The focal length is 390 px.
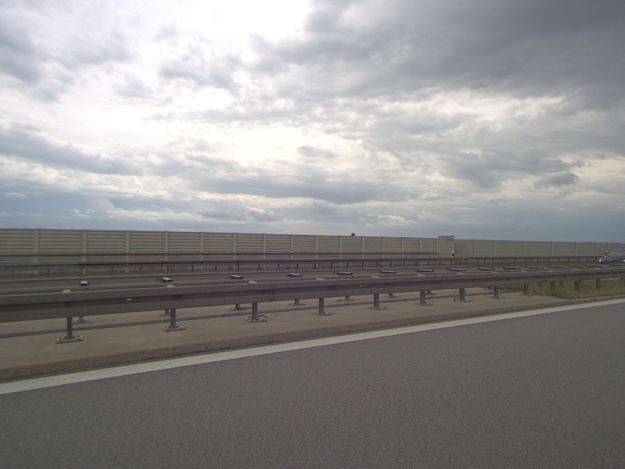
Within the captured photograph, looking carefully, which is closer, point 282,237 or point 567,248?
point 282,237

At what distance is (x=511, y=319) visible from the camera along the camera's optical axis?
7.35 meters

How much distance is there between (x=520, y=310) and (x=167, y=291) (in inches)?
276

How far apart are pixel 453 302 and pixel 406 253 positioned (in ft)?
71.0

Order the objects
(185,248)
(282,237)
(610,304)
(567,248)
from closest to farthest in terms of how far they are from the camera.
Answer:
1. (610,304)
2. (185,248)
3. (282,237)
4. (567,248)

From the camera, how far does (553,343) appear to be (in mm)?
5779

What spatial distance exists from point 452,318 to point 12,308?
6.66 metres

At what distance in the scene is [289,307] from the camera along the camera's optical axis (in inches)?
277

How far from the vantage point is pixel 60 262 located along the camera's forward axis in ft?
56.7

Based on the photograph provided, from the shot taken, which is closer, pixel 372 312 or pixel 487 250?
pixel 372 312

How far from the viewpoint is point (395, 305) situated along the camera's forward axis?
7751mm

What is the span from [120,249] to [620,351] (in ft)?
66.1

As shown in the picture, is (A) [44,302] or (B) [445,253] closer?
(A) [44,302]

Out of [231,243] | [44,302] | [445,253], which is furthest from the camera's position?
[445,253]

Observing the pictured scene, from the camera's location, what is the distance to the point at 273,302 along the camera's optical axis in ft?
25.6

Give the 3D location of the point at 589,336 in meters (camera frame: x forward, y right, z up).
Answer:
(6.32, 4.29, -1.53)

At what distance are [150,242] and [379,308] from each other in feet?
54.6

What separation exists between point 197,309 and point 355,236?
882 inches

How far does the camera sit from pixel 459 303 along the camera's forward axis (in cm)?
829

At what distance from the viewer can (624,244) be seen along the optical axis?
54.1m

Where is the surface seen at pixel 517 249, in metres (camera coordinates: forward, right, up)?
(41.06, 20.78, -1.44)

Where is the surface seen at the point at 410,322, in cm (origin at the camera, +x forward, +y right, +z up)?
(678, 167, -144)

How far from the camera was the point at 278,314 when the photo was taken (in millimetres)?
6581
